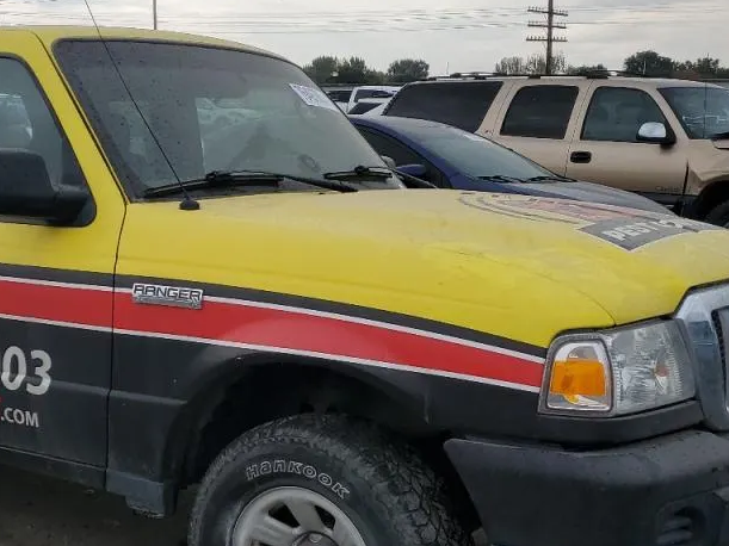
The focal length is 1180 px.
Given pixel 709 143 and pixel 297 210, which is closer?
pixel 297 210

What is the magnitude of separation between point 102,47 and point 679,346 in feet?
7.06

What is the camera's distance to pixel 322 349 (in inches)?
123

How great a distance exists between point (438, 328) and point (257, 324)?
534mm

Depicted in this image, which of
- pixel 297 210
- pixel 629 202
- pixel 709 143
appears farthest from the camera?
pixel 709 143

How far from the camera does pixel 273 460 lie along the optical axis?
10.6 feet

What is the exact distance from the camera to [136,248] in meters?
3.47

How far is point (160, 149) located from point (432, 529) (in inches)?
60.6

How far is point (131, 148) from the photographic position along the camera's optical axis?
3713 millimetres

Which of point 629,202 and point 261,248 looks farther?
point 629,202

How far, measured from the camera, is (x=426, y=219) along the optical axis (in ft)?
11.3

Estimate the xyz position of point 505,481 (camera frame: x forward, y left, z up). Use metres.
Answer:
(2.94, -0.34, -0.51)

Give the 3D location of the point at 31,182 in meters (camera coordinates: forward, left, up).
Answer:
(3.40, 0.98, 0.27)

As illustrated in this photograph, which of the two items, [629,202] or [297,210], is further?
[629,202]

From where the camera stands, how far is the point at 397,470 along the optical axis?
10.2ft

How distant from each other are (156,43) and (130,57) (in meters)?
0.21

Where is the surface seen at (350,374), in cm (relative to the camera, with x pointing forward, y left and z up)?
(312, 4, -27)

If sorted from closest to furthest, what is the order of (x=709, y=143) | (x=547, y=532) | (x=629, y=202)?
(x=547, y=532), (x=629, y=202), (x=709, y=143)

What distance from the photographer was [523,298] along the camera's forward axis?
2955 millimetres

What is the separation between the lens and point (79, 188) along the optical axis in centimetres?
358

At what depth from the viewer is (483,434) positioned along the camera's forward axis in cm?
299

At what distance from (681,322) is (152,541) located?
2.39 meters

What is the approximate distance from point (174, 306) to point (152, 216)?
0.30m
